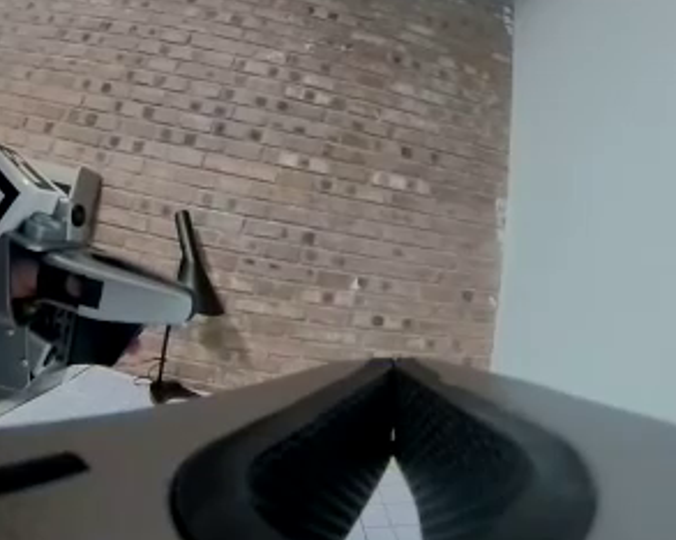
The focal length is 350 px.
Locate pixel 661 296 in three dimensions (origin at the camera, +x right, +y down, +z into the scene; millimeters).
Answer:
(676, 92, 568)

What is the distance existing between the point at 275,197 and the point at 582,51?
111.7 cm

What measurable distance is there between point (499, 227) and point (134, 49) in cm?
150.6

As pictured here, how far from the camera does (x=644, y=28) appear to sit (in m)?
0.546

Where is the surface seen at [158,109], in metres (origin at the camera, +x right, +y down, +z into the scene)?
(-0.627, -0.512, 1.048)

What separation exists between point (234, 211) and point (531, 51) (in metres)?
1.281

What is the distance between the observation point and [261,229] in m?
1.109

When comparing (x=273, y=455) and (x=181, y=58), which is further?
(x=181, y=58)

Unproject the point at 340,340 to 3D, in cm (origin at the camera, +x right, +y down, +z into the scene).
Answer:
(0.6, 23.0, 115.5)

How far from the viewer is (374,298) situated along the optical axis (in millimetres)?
1164

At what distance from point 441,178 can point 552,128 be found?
1.410 ft

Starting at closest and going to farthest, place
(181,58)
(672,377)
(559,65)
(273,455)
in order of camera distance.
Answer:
(273,455) → (672,377) → (559,65) → (181,58)

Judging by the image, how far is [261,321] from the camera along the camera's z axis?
1123 millimetres

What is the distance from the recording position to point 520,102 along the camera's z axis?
3.762 feet

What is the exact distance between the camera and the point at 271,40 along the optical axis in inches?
42.54

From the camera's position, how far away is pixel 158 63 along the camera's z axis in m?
1.037

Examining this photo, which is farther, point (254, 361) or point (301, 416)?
point (254, 361)

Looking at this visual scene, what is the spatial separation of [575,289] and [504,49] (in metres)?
1.079

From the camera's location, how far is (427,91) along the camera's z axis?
115.6 centimetres

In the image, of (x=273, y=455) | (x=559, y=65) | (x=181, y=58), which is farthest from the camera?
(x=181, y=58)

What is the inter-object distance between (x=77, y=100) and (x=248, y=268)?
0.863m

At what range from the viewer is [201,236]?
1.088 meters

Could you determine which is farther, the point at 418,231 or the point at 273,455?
the point at 418,231
